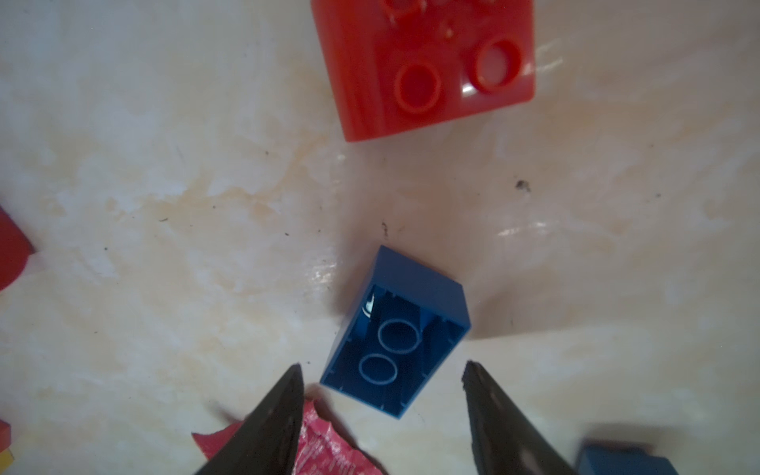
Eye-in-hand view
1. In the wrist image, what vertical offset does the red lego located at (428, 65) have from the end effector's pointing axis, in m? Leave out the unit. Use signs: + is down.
-0.090
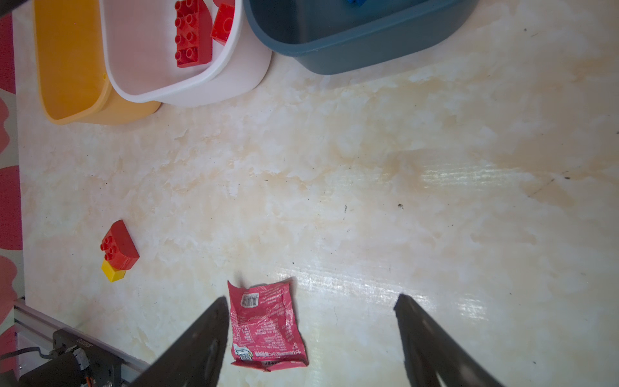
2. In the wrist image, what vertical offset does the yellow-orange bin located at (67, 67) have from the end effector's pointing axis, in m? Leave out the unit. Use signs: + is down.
-0.089
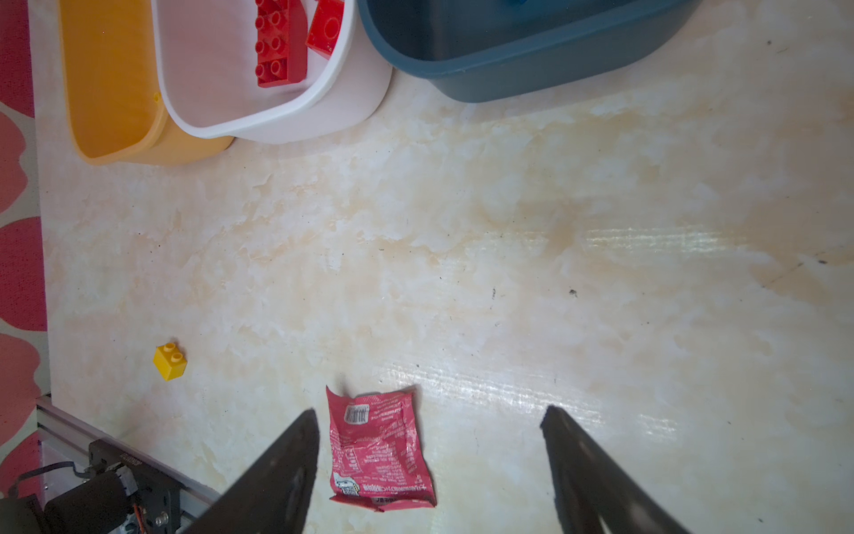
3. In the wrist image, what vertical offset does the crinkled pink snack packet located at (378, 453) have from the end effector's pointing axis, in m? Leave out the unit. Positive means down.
0.120
